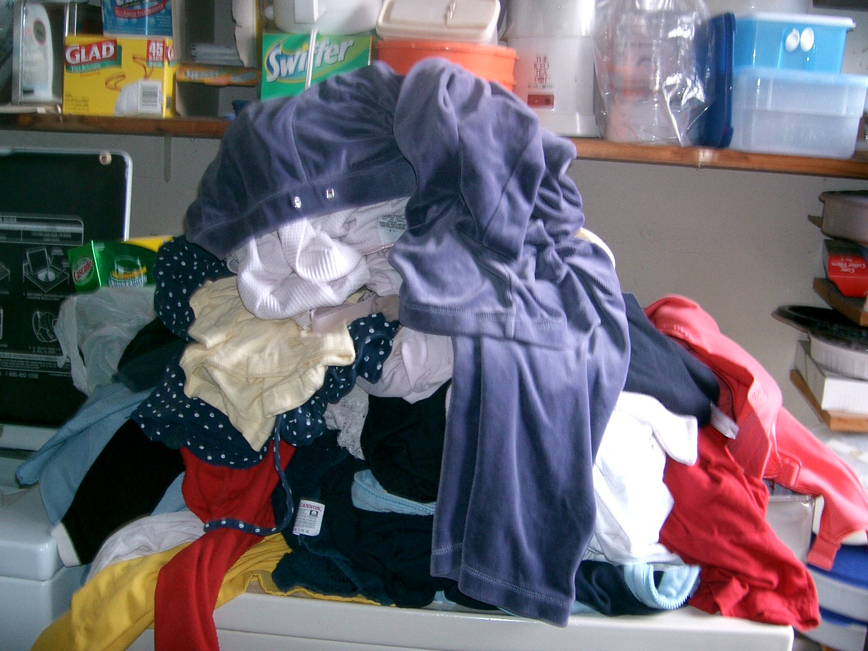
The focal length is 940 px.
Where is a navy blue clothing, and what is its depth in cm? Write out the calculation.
Position in the image: (460, 293)
Edges: (352, 72), (573, 601)
Span in the image = √((573 − 352)² + (601 − 72)²) = 573 px
Actual span ≈ 70.4 cm
Depth = focal length × actual span / span in the image = 940 × 70.4 / 573 = 115.5 cm
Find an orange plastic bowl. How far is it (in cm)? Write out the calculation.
Position in the image: (454, 52)
Edges: (374, 47), (515, 64)
Span in the image = √((515 − 374)² + (64 − 47)²) = 142 px
Actual span ≈ 21.9 cm
Depth = focal length × actual span / span in the image = 940 × 21.9 / 142 = 145.0 cm
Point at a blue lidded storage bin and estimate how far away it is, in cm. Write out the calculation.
Position in the image: (791, 41)
Edges: (735, 41), (843, 42)
Span in the image = √((843 − 735)² + (42 − 41)²) = 108 px
Actual span ≈ 17.7 cm
Depth = focal length × actual span / span in the image = 940 × 17.7 / 108 = 154.1 cm
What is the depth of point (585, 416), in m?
1.144
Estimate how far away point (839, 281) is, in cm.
165.4
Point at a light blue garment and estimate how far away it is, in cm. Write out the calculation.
Position in the image: (78, 447)
Edges: (42, 496), (125, 386)
Span in the image = √((125 − 42)² + (496 − 386)²) = 138 px
Actual span ≈ 19.8 cm
Depth = focal length × actual span / span in the image = 940 × 19.8 / 138 = 134.9 cm
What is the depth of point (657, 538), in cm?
123.0
